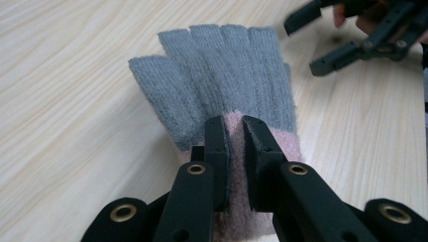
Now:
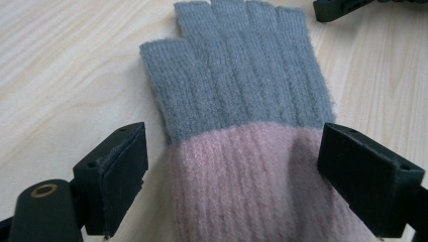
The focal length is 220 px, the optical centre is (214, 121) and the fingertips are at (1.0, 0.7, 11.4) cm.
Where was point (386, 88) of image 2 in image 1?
[357, 115]
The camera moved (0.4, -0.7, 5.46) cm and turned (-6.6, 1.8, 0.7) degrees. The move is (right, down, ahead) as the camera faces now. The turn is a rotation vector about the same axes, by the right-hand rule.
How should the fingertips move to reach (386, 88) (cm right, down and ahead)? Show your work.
Match in image 1: (357, 115)
Lens distortion: small
With the camera's turn undone = (357, 115) rotated by (6.6, -1.8, -0.7) degrees = (349, 88)
Disparity in x = 349 - 386 = -37 px
Pixels from centre = 349 - 214 = 135 px
Depth = (focal length * move right - pixels from centre * move ahead) / disparity = (220 * 0.4 - 135 * 5.46) / (-37) = (88 - 737.1) / (-37) = -649.1 / (-37) = 17.5 cm
Right of the camera ≈ 13.9 cm
Down from the camera ≈ -2.7 cm
From the fingertips = (right, down, depth) - fingertips = (13.9, -2.7, 17.5) - (1.0, 0.7, 11.4) = (12.9, -3.4, 6.1) cm
Between the fingers? no
